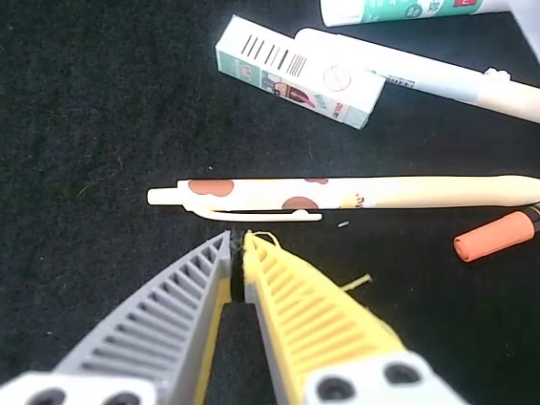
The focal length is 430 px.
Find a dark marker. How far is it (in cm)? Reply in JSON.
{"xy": [522, 225], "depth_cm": 15.6}
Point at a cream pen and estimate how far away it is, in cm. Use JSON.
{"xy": [369, 191], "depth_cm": 15.5}
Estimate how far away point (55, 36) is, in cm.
17.7
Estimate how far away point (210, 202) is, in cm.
15.1
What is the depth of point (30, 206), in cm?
15.8
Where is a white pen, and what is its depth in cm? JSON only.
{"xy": [436, 75], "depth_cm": 16.9}
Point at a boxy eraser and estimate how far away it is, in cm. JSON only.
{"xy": [300, 72], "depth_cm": 16.1}
